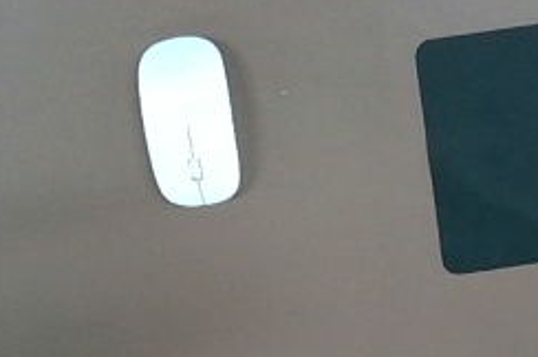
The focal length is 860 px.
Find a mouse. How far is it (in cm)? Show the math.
Position in the image: (184, 98)
Endpoints: (174, 39), (202, 206)
Span in the image = √((202 − 174)² + (206 − 39)²) = 169 px
True span ≈ 11.3 cm
Distance from the camera = focal length × true span / span in the image = 860 × 11.3 / 169 = 57.5 cm
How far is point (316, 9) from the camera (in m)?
0.565
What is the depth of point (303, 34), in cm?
56.7
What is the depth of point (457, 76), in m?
0.571
